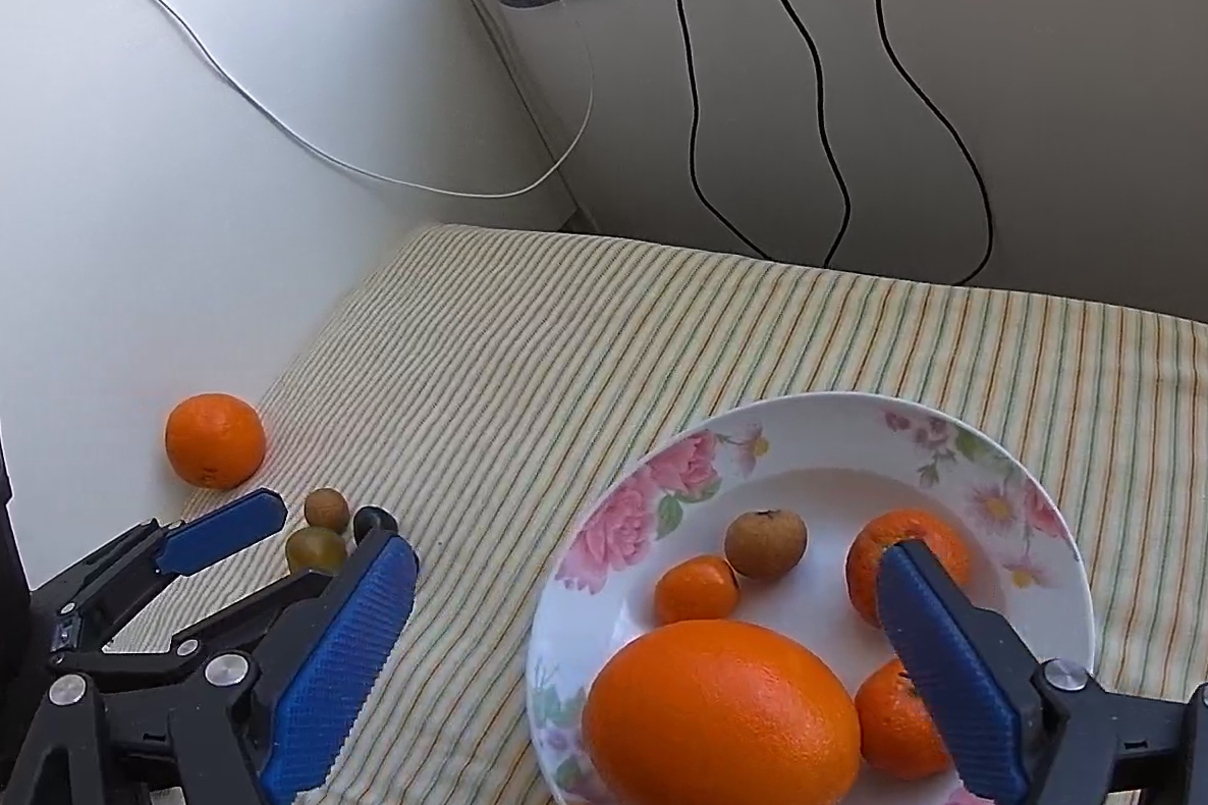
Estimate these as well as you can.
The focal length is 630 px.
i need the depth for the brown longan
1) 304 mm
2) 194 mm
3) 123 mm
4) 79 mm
2)
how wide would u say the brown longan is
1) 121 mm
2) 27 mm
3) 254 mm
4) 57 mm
2)
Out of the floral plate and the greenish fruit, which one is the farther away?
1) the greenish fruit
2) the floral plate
1)
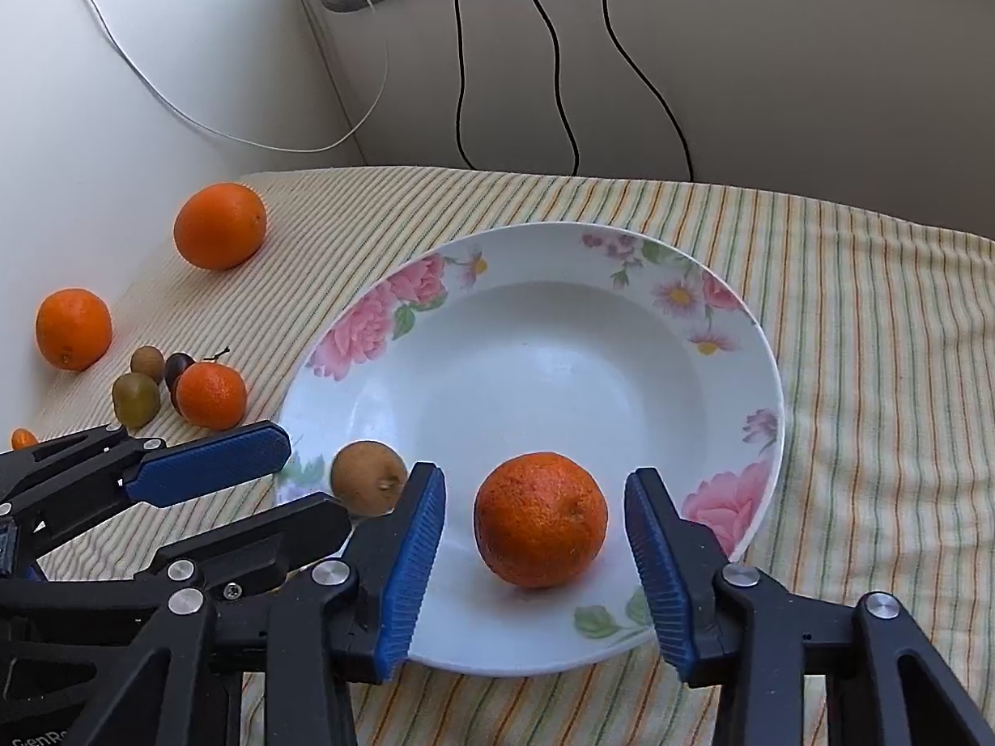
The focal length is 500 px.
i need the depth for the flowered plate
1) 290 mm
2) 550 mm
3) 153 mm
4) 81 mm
3)
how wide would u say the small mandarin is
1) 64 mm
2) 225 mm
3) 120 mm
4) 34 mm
4)
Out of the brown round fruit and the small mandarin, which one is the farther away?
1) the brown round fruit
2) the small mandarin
1)
